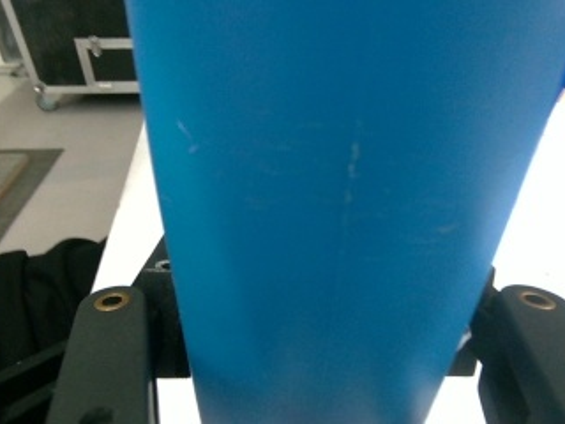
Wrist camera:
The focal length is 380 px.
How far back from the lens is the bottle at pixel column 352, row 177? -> 0.043 metres
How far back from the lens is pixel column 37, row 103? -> 1.915 metres
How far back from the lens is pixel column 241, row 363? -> 0.063 metres
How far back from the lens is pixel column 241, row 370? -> 0.064 metres
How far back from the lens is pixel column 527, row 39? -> 0.038 metres
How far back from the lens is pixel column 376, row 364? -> 0.063 metres
